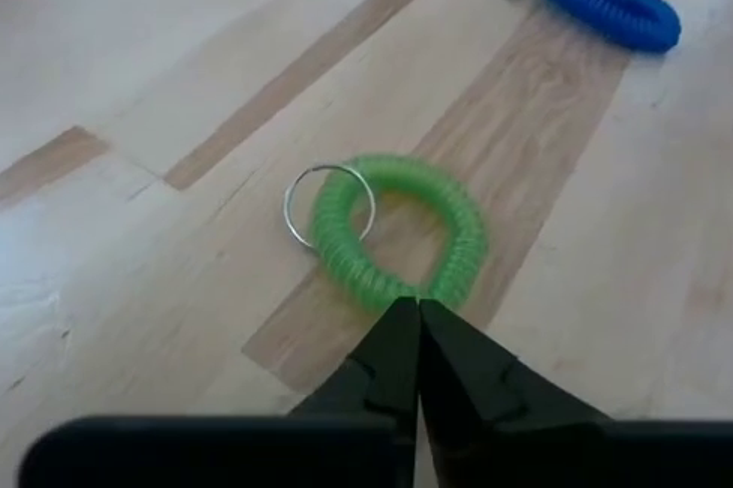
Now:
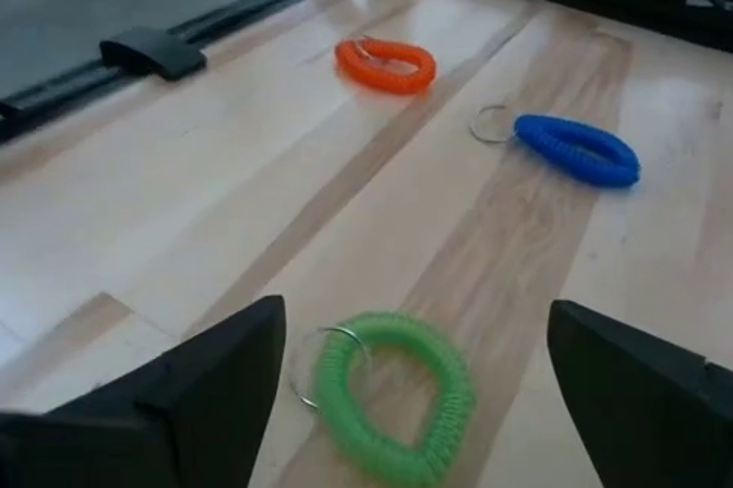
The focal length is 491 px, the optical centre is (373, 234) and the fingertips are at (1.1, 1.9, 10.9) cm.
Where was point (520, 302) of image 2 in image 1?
[539, 158]
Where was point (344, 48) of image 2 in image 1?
out of view
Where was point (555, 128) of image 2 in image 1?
out of view
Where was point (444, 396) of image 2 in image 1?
[455, 240]
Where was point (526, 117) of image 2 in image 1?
out of view
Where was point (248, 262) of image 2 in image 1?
[242, 101]
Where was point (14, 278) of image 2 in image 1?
out of view
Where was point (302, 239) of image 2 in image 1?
[303, 81]
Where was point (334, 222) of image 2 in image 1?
[338, 67]
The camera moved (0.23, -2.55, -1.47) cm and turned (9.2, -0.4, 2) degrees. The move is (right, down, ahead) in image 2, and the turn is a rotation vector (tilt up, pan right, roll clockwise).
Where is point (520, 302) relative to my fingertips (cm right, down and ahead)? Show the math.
Match in image 1: (539, 158)
Lens distortion: small
With the camera's turn undone = (539, 158) rotated by (-9.2, 0.4, -2) degrees = (539, 232)
Disparity in y = 232 − 302 = -70 px
Pixels from centre = 232 − 234 = -2 px
Depth = (focal length × move down − pixels from centre × move ahead) ÷ disparity = (491 × (-2.55) − (-2) × (-1.47)) ÷ (-70) = (-1252.05 − 2.94) ÷ (-70) = -1254.99 ÷ (-70) = 17.9 cm
Right of the camera = (x − centre x) × depth ÷ focal length = (520 − 373) × 17.9 ÷ 491 = 5.4 cm
Down from the camera = (y − centre y) × depth ÷ focal length = (302 − 234) × 17.9 ÷ 491 = 2.5 cm
From the fingertips = (right, down, depth) − fingertips = (5.4, 2.5, 17.9) − (1.1, 1.9, 10.9) = (4.3, 0.6, 7.0) cm
Between the fingers? no
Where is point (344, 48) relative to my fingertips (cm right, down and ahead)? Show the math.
Match in image 1: out of view, so can't triangulate
Estimated depth ≈ 28.8 cm
Right of the camera = (x − centre x) × depth ÷ focal length = (344 − 373) × 28.8 ÷ 491 = -1.7 cm
Down from the camera = (y − centre y) × depth ÷ focal length = (48 − 234) × 28.8 ÷ 491 = -10.9 cm
From the fingertips = (right, down, depth) − fingertips = (-1.7, -10.9, 28.8) − (1.1, 1.9, 10.9) = (-2.8, -12.8, 17.9) cm
Between the fingers? no
